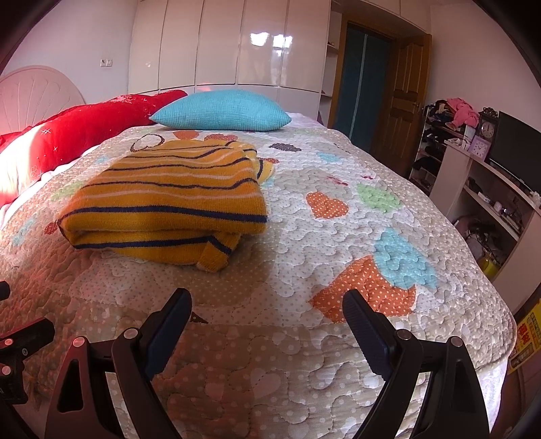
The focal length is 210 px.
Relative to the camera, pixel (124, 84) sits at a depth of 144 centimeters.
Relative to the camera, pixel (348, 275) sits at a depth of 16 centimeters.
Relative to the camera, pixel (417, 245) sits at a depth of 20 centimeters.
